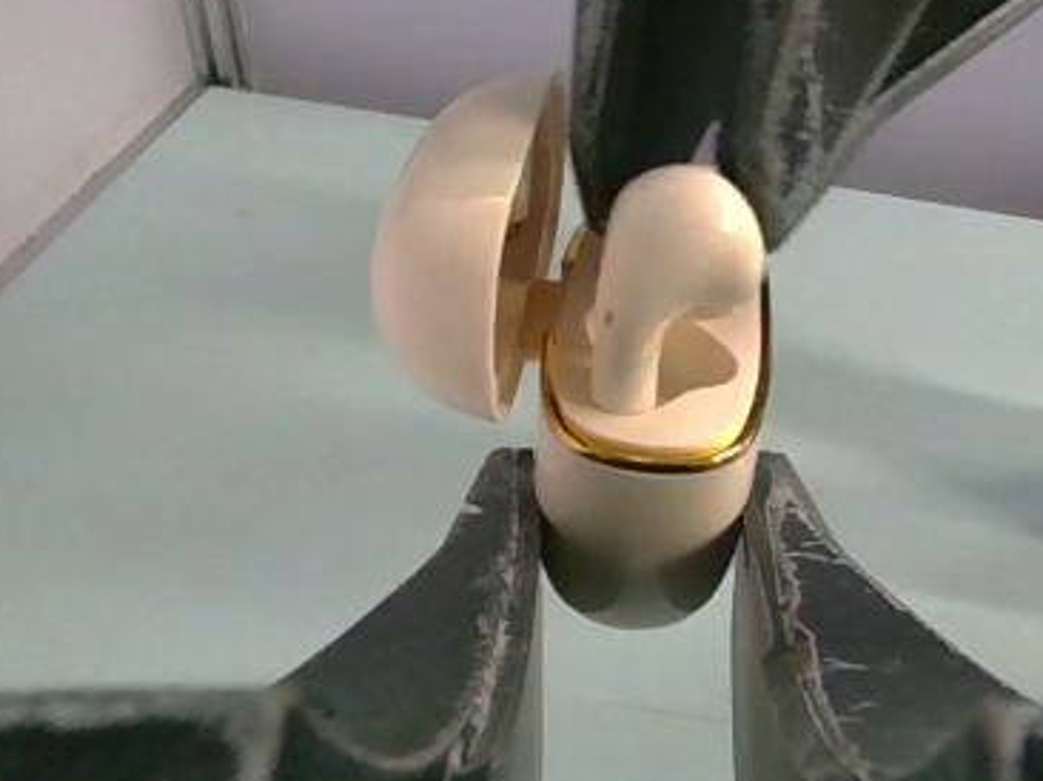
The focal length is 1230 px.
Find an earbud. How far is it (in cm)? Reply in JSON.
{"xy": [685, 238], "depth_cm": 10.9}
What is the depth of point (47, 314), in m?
0.715
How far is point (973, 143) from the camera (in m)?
0.880
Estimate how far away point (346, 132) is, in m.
0.879
